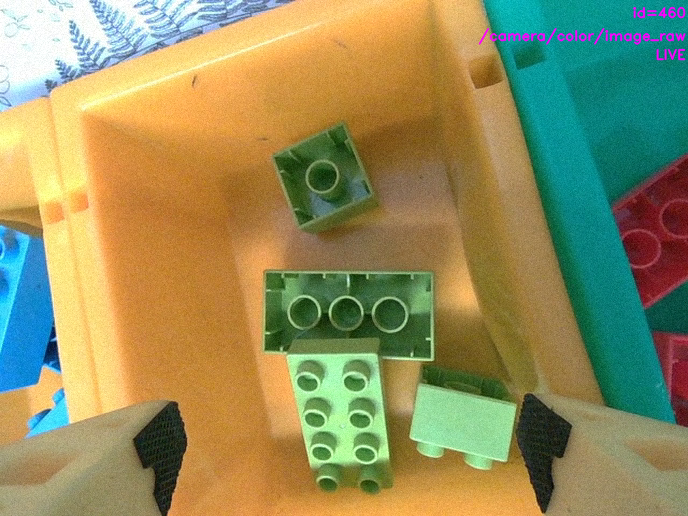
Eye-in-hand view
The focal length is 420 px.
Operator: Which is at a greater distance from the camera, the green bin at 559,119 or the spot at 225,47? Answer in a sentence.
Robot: It's the spot at 225,47.
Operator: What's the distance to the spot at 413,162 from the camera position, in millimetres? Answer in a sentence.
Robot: Its depth is about 175 millimeters.
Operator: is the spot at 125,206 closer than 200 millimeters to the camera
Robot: Yes
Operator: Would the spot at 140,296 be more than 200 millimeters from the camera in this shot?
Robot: No
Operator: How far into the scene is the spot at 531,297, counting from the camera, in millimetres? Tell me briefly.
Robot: Looks like 102 millimeters.
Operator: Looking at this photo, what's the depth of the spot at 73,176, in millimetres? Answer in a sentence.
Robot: I'd estimate 128 millimeters.
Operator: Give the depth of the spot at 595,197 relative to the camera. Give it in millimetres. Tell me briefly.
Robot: About 97 millimeters.
